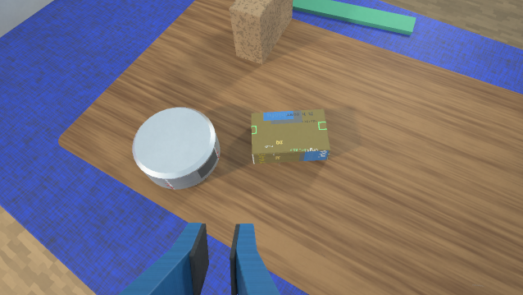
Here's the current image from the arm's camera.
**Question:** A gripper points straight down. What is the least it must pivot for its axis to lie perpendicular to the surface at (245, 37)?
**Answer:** 90°

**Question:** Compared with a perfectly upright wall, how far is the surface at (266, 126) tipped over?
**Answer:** 90°

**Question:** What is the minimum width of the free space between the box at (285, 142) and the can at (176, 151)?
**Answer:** 3.6cm

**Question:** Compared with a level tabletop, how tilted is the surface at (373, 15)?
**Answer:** 0°

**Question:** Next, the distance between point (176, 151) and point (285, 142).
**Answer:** 10.9cm

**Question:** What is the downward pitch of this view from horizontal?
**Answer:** 59°

